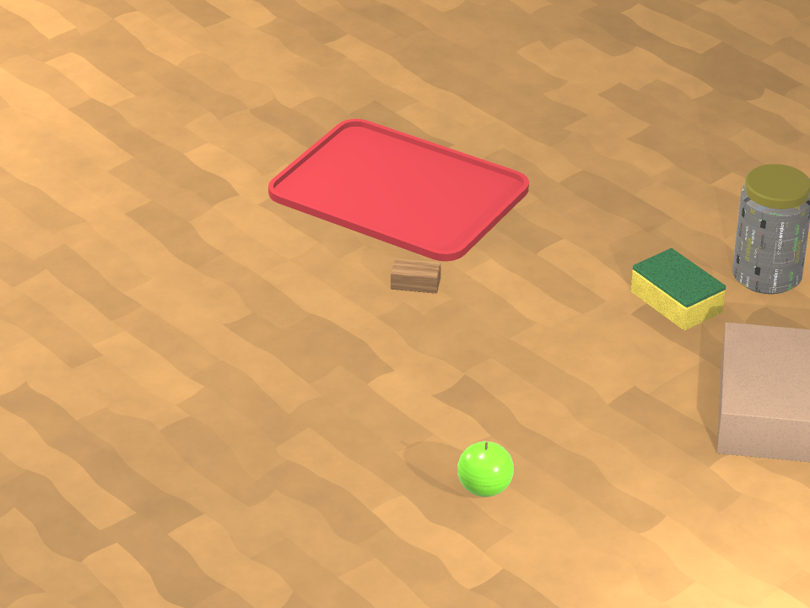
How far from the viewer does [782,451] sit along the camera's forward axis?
8.463 ft

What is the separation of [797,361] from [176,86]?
102.7 cm

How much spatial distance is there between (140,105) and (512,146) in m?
0.516

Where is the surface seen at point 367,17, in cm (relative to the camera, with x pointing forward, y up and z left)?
(337.4, 41.7, 5.5)

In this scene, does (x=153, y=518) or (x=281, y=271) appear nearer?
(x=153, y=518)

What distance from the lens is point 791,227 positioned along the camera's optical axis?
9.100 ft

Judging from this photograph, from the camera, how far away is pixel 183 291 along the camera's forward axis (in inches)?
111.52

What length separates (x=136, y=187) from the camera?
3.014m

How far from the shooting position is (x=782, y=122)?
315.2cm

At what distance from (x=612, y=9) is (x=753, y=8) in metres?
0.208

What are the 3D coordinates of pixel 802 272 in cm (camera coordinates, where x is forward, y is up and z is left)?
(284.7, 3.9, -48.8)

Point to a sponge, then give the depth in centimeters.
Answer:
(677, 289), 277.5 centimeters

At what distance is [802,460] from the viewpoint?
2584 mm

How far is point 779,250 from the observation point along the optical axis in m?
2.791

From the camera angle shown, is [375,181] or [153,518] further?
[375,181]

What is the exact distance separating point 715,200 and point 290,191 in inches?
21.63

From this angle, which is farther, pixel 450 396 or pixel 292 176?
pixel 292 176

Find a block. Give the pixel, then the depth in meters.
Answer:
(415, 275), 2.821 meters

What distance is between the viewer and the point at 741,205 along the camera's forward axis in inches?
110.10
